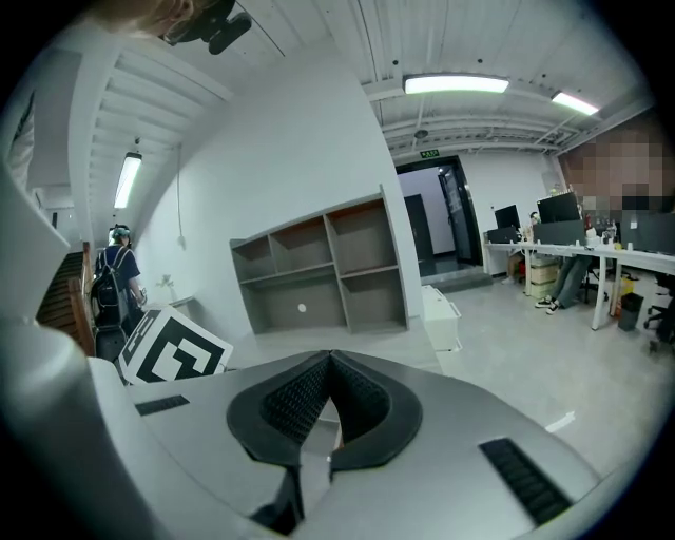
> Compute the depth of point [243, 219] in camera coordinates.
93.5 centimetres
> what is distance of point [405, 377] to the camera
6.9 centimetres
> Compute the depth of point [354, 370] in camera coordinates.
8.1 centimetres
